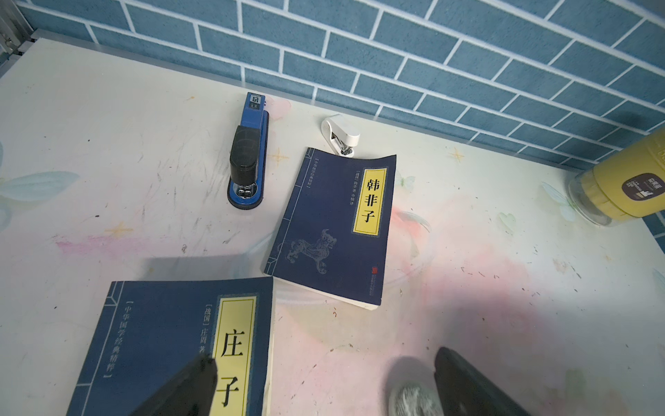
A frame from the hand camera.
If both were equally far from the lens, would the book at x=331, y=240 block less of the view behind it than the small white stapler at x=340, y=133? No
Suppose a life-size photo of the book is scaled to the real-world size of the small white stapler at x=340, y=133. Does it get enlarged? No
